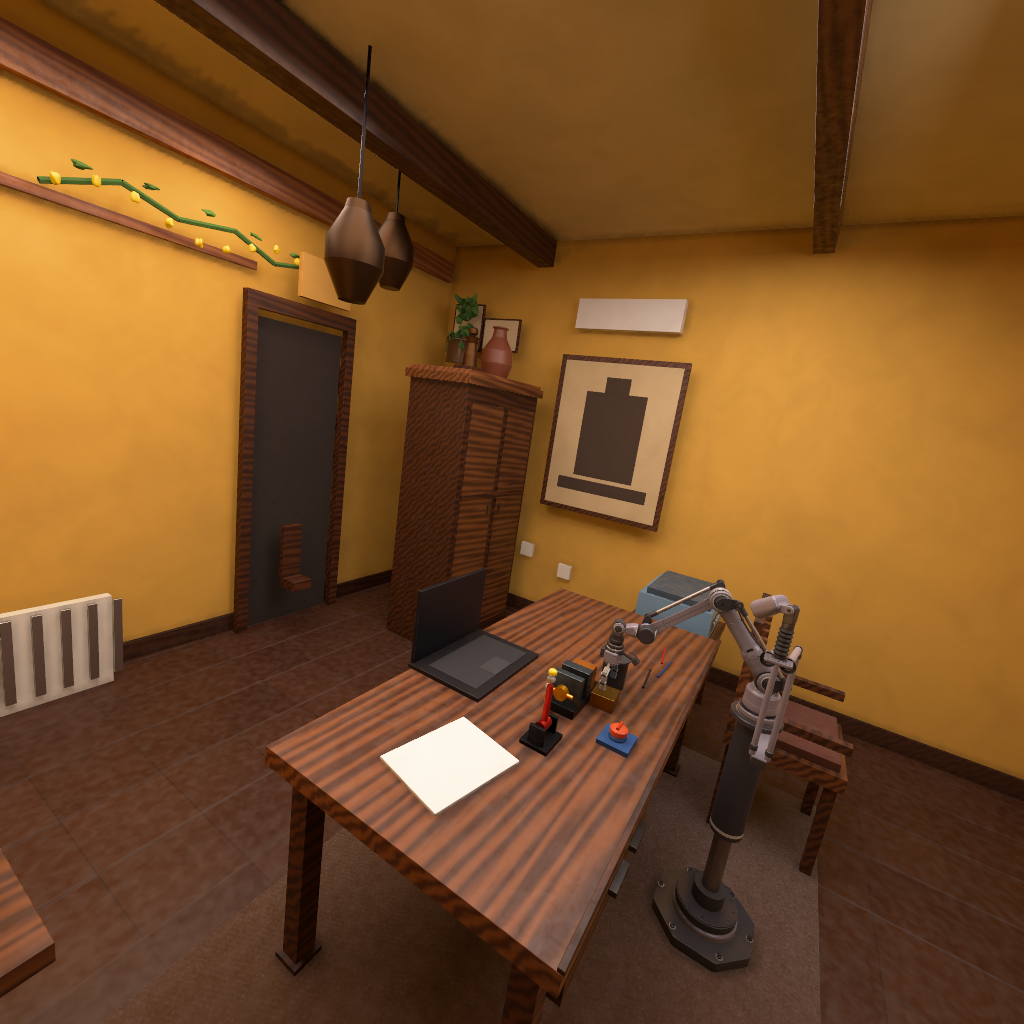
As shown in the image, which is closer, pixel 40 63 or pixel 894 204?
pixel 40 63

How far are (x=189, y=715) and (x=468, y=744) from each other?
6.381ft

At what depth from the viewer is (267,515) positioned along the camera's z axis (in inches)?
137.87

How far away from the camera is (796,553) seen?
3.378 m

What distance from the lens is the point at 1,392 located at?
226.7 cm

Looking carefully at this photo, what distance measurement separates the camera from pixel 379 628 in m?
3.830

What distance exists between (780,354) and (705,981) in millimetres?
3363

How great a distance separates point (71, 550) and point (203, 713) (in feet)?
3.733

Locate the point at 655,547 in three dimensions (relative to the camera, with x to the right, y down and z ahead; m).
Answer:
(1.152, 0.285, 3.887)

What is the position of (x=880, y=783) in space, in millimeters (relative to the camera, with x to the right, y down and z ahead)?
(2164, 1595, 2845)

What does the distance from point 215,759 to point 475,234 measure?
4.185 meters

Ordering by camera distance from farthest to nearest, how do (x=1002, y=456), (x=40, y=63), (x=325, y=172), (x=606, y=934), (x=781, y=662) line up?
1. (x=325, y=172)
2. (x=1002, y=456)
3. (x=40, y=63)
4. (x=606, y=934)
5. (x=781, y=662)

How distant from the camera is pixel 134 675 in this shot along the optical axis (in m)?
2.833

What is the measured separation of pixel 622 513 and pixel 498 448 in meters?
1.116

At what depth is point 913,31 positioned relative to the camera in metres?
1.641

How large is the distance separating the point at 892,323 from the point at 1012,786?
287.5cm

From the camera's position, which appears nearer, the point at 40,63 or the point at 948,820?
the point at 40,63

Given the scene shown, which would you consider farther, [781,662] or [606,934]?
[606,934]

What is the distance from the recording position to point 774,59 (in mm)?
1843

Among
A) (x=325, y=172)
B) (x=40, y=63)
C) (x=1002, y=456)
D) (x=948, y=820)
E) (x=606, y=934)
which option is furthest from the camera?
(x=325, y=172)

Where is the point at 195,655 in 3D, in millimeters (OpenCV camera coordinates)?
(-2036, 923, 3116)

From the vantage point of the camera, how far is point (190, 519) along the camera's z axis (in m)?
3.107

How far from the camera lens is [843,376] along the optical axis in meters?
3.141
